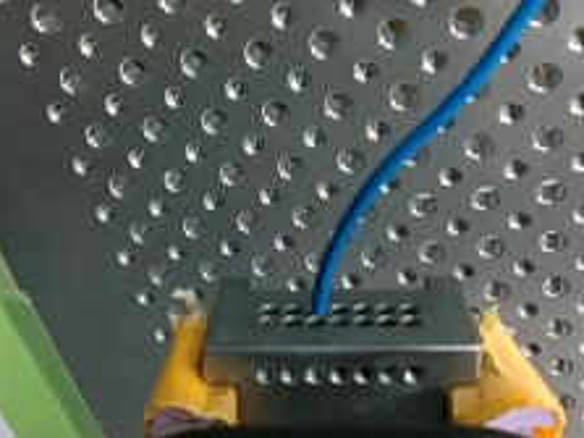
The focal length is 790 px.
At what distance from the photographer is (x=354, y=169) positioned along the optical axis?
257mm

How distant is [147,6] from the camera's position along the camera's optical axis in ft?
0.761

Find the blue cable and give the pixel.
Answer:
(475,85)

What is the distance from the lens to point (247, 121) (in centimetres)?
25.0

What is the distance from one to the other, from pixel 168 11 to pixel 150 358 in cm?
15.3

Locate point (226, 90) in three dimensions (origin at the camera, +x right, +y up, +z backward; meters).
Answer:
(-0.020, 0.040, -0.245)

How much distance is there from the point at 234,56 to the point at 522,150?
0.093 meters

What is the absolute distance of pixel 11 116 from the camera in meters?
0.264

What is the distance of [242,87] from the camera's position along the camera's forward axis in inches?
9.67

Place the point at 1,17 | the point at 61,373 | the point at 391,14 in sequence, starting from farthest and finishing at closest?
the point at 61,373
the point at 1,17
the point at 391,14

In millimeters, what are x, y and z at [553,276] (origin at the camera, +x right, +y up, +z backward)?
(91, -20, -269)

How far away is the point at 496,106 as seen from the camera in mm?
233

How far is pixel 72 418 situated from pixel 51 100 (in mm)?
166

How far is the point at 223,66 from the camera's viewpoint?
0.787 feet

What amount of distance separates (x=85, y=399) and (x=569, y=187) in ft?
0.743

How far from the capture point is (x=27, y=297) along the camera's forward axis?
1.036 feet

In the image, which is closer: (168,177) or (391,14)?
(391,14)

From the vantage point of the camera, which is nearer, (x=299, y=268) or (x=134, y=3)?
(x=134, y=3)
